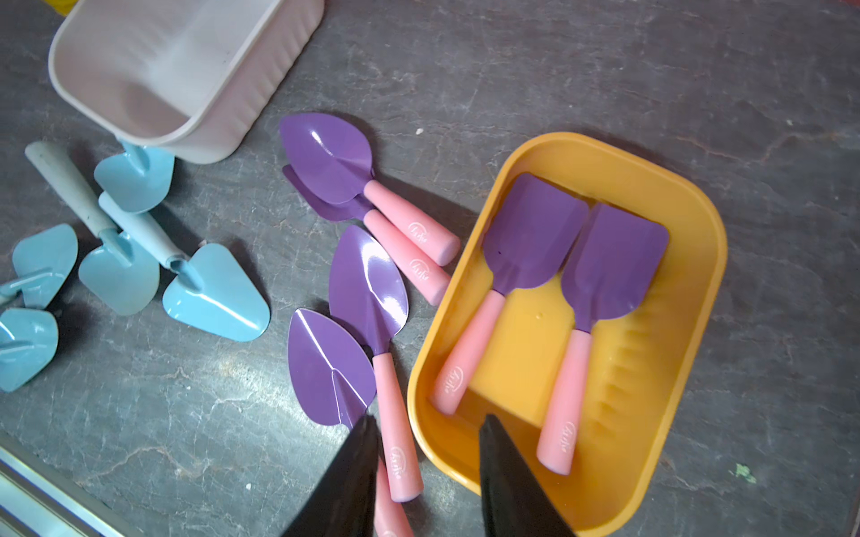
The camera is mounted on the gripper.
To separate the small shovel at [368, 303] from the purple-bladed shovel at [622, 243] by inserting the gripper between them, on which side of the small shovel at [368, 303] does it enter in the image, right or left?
right
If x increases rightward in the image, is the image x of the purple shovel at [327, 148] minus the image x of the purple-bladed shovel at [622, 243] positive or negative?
negative
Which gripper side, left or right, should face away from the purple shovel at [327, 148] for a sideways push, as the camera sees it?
right
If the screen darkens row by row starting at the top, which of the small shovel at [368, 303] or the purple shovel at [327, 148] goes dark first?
the purple shovel
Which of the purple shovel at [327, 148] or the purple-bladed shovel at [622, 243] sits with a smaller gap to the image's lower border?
the purple-bladed shovel
